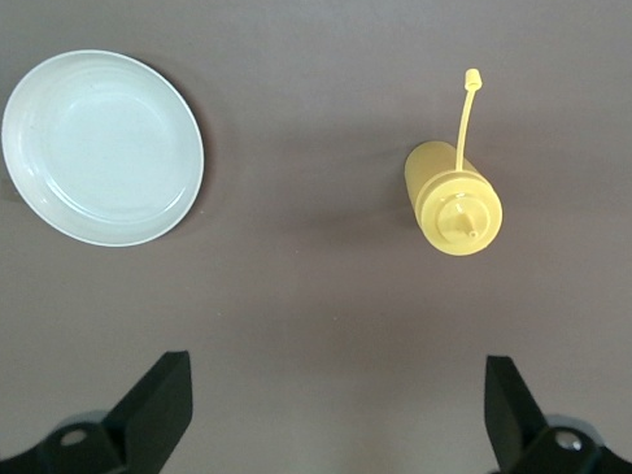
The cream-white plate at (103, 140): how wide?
About 7.7 in

